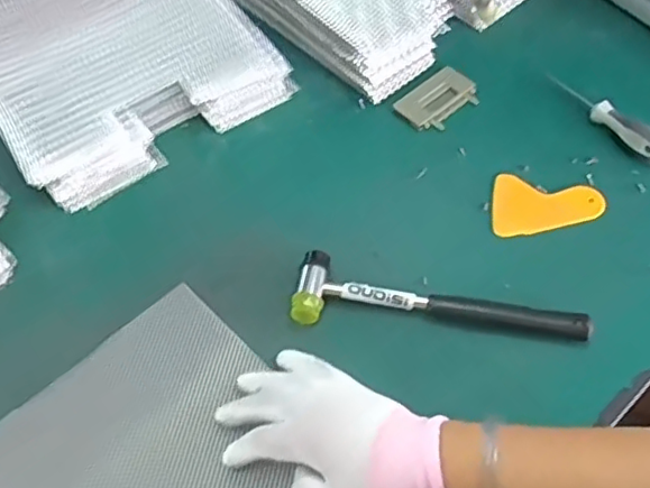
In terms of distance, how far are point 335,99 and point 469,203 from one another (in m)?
0.189

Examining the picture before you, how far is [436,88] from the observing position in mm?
720

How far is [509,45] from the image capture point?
2.515ft

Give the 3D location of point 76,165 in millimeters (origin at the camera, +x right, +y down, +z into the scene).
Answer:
(-227, -72, 652)

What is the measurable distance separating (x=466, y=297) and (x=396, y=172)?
0.162m

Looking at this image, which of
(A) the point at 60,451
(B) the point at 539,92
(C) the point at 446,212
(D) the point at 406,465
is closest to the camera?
(D) the point at 406,465

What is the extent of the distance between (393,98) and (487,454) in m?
0.399

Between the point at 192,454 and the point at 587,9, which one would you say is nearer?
the point at 192,454

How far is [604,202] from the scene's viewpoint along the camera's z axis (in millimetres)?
645

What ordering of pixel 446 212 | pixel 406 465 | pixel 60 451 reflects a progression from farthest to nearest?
pixel 446 212, pixel 60 451, pixel 406 465

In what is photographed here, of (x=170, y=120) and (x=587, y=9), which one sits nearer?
(x=170, y=120)

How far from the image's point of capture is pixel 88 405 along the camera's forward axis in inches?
22.13

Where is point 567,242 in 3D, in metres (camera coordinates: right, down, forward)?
(0.222, -0.001, 0.626)

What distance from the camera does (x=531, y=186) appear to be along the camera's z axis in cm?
65.4

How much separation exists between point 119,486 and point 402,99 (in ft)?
1.457

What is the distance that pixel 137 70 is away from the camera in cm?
69.4

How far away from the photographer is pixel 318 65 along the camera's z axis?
755 millimetres

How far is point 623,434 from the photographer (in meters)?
0.454

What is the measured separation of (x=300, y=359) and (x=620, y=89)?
0.428 metres

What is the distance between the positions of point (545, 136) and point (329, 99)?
0.225 meters

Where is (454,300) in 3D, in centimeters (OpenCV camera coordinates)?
(11.0, 4.8, 58.7)

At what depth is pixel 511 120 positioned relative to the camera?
2.326 feet

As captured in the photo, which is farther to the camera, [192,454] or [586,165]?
[586,165]
